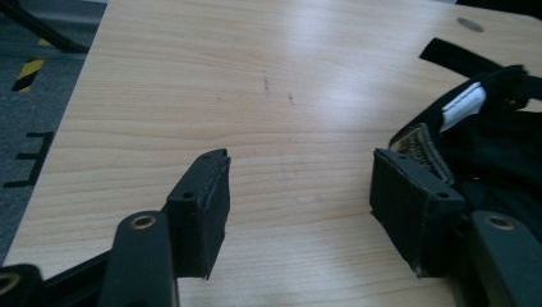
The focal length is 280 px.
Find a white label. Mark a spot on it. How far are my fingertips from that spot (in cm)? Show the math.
Where the fingertips would meet: pixel (295, 158), depth: about 11.2 cm
White label: pixel (463, 106), depth: about 16.1 cm
Ahead = object depth - fingertip depth = 16.1 - 11.2 = 4.9 cm
Right of the fingertips: about 10.2 cm
Down from the fingertips: about -2.9 cm
Distance = sqrt(ahead^2 + right^2 + down^2) = sqrt(4.9^2 + 10.2^2 + (-2.9)^2) = 11.7 cm
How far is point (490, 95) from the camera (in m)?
0.165
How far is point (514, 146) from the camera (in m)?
0.206
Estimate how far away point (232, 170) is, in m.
0.185
